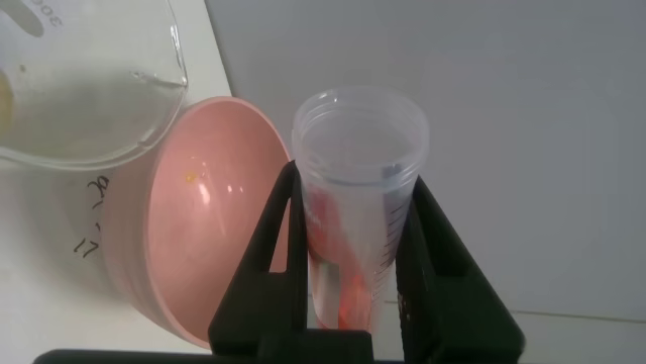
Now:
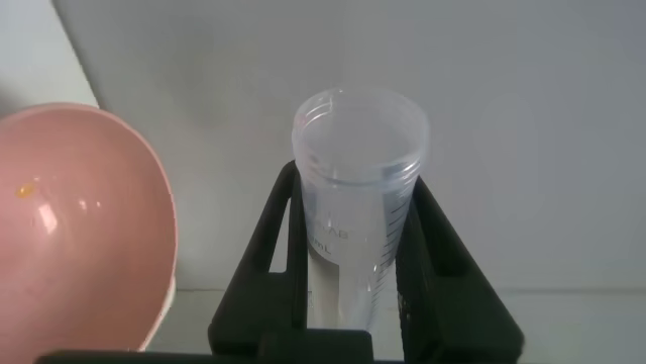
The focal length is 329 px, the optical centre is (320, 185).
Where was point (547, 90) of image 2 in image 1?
out of view
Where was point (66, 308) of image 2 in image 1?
[213, 278]
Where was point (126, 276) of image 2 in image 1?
hidden
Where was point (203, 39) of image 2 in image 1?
[328, 53]
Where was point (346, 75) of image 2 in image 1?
[462, 72]
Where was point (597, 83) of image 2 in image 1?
out of view
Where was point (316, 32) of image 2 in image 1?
[432, 34]
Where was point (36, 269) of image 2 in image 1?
[195, 242]
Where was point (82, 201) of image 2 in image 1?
[229, 187]
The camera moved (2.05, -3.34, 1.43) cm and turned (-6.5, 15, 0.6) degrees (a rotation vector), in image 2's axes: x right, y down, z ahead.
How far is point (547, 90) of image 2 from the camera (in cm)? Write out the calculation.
In image 1: out of view, so can't triangulate
Estimated depth ≈ 23.0 cm
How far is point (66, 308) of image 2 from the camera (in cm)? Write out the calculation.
In image 1: (213, 278)
Lens distortion: small
Corrected for the turn = (213, 278) rotated by (6.5, -15, -0.6) degrees = (112, 250)
Disparity in y = 250 − 308 = -58 px
Pixels from centre = 250 − 185 = 65 px
Depth = (focal length × move down − pixels from centre × move ahead) / disparity = (329 × (-3.34) − 65 × 1.43) / (-58) = (-1098.86 − 92.95) / (-58) = -1191.81 / (-58) = 20.5 cm
